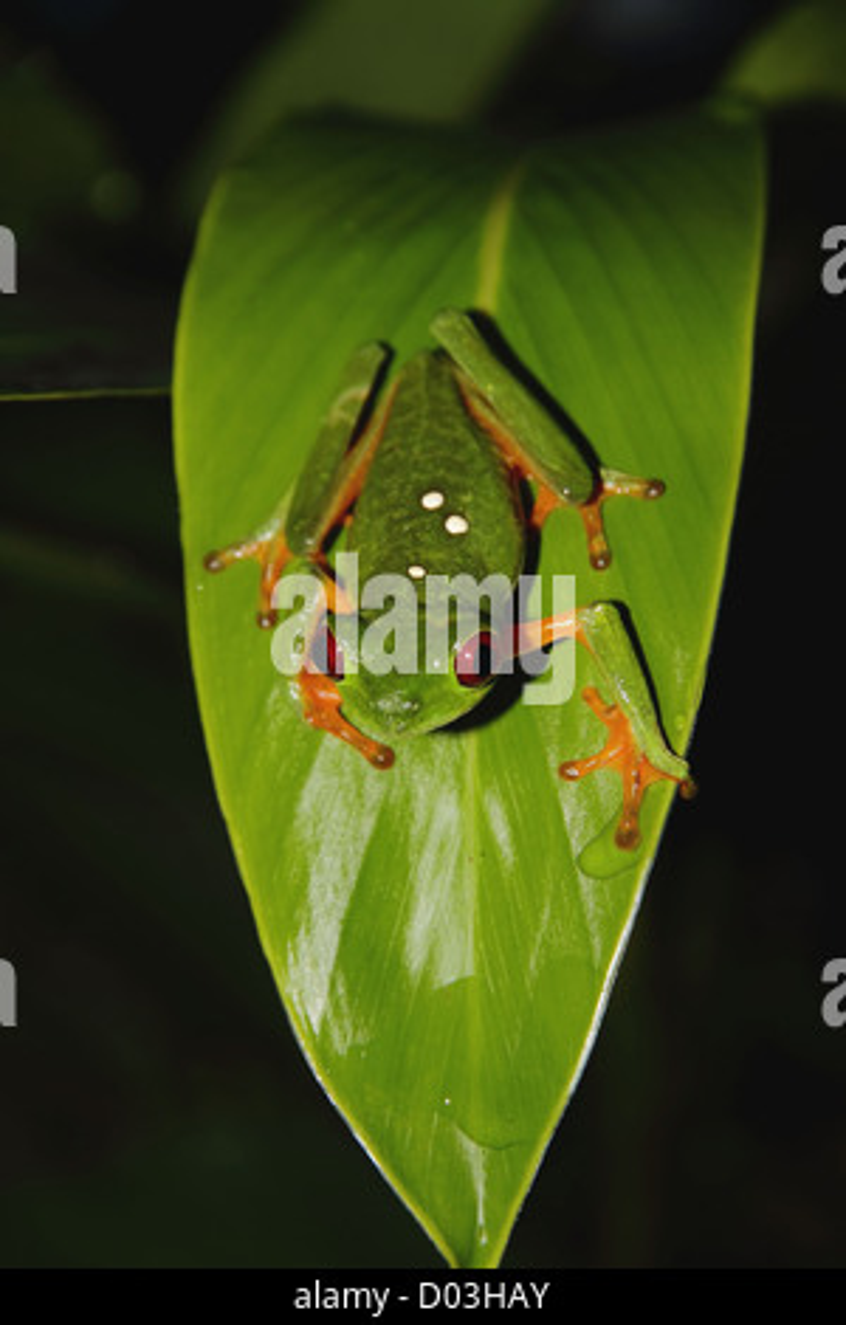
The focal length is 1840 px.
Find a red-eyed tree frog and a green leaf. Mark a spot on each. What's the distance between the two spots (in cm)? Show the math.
Red-eyed tree frog: pixel (452, 520), depth ≈ 24.4 cm
Green leaf: pixel (480, 813), depth ≈ 22.6 cm
Difference across the image ≈ 3.8 cm
Depth difference = 24.4 - 22.6 = 1.8 cm
Total distance = √(difference across the image² + depth difference²) = √(3.8² + 1.8²) = 4.2 cm
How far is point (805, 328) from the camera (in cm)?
31.9
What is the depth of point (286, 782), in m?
0.227
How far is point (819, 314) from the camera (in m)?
0.316
